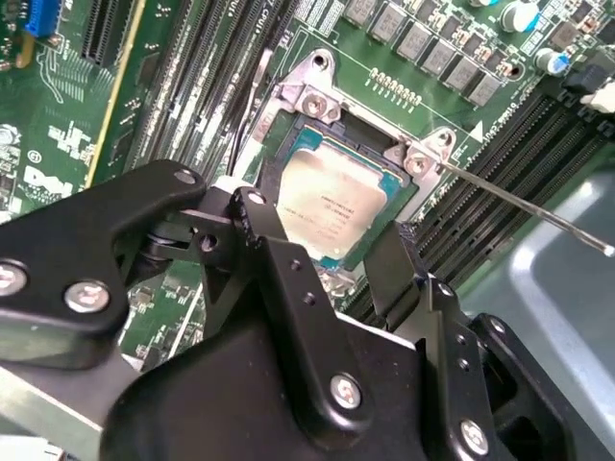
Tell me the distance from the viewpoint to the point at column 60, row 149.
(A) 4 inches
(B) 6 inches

B

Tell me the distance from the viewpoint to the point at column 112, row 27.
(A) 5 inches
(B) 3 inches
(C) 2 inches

A

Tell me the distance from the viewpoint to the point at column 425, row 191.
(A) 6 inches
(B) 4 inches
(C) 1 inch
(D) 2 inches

A

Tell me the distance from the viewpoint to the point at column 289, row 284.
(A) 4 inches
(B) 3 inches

B

